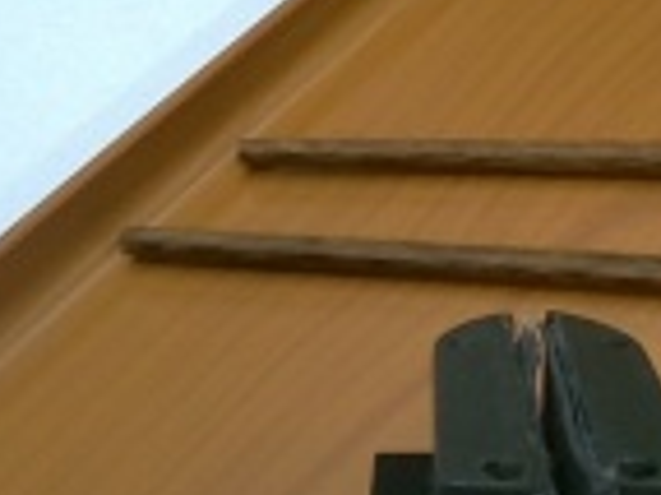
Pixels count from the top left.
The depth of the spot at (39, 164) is 202 millimetres.
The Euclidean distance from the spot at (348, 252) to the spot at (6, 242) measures 57 millimetres.
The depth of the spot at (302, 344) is 165 millimetres.
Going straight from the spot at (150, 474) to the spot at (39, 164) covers 75 millimetres.
